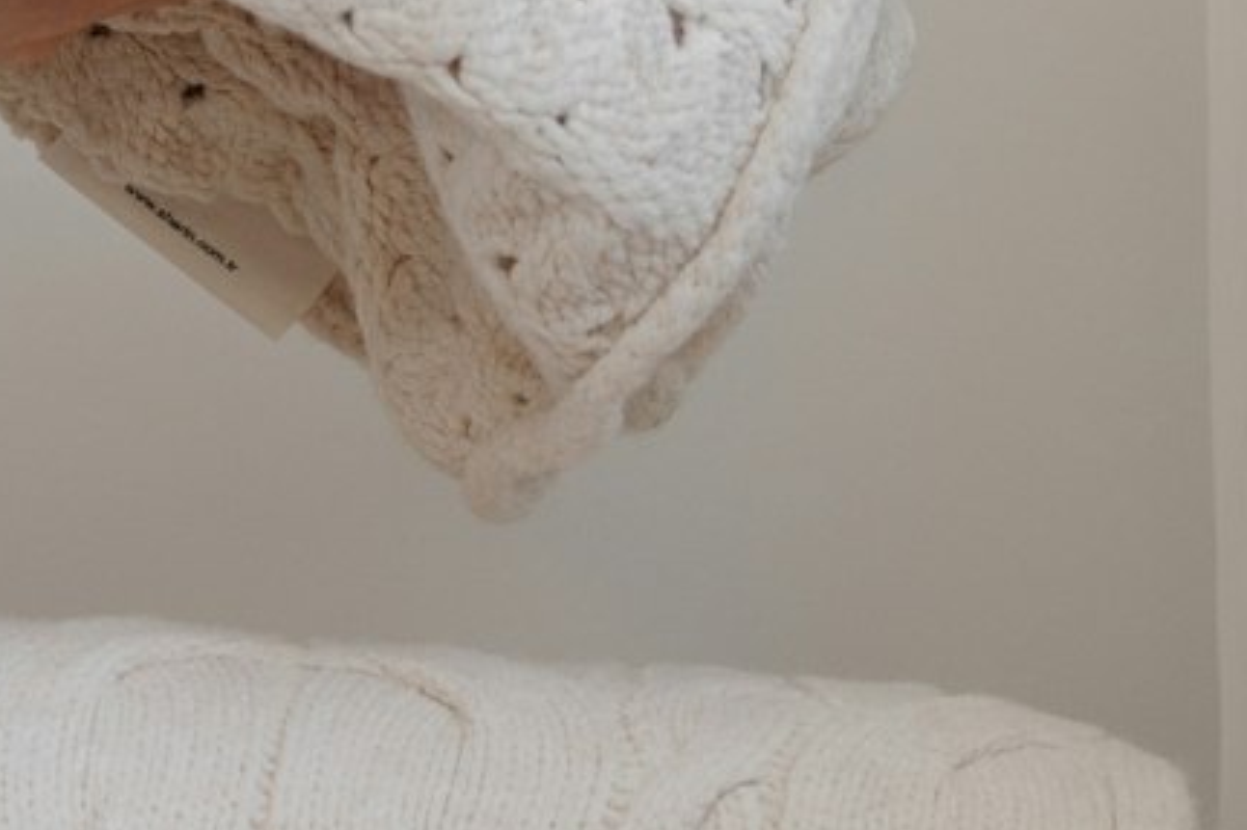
- the white label tag at [212, 241] long side: 0.07 metres.
- camera range to the white label tag at [212, 241]: 1.22 metres.
